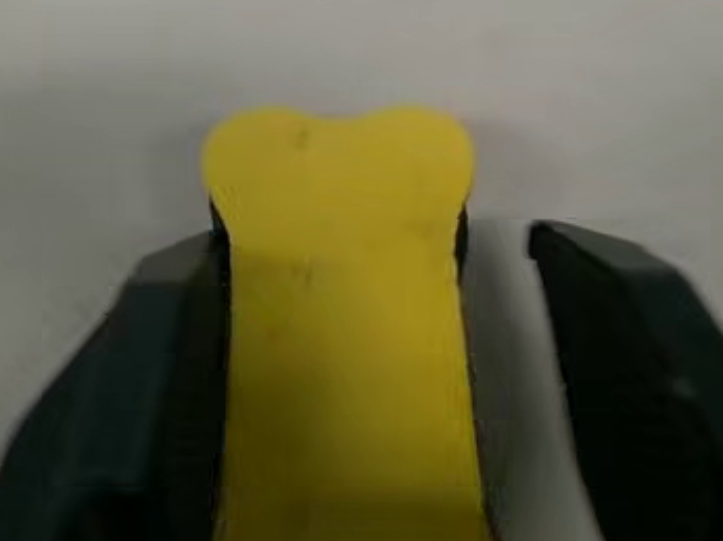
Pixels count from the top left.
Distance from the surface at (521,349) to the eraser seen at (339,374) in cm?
Around 3.4 cm, point to point.

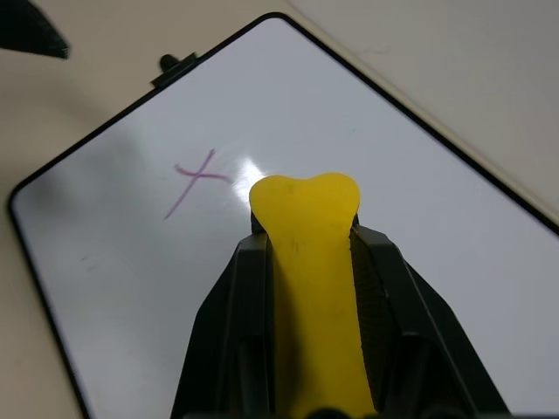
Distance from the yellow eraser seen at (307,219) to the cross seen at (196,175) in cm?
Around 9.9 cm, point to point.

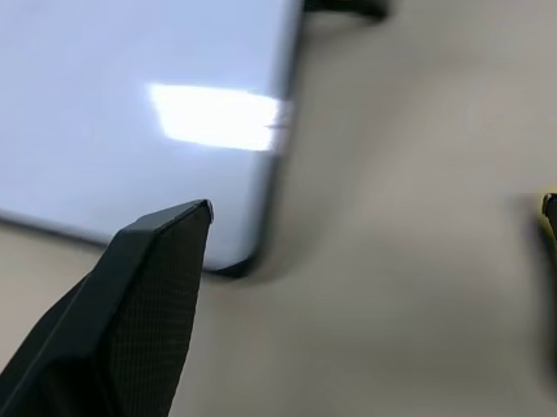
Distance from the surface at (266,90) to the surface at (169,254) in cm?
Around 11.3 cm, point to point.

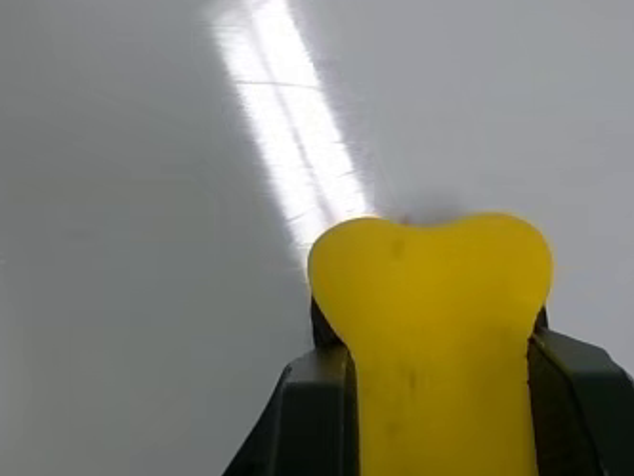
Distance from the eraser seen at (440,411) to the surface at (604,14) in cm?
Around 9.4 cm, point to point.

